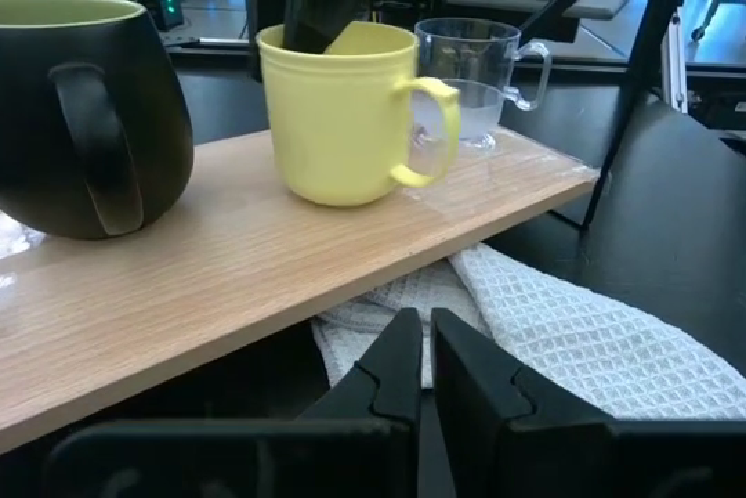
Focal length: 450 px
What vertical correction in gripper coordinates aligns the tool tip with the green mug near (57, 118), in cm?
up by 4.5 cm
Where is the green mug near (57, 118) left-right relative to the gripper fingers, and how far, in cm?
left by 14.8 cm
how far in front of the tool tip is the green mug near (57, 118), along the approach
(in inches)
3.8 in
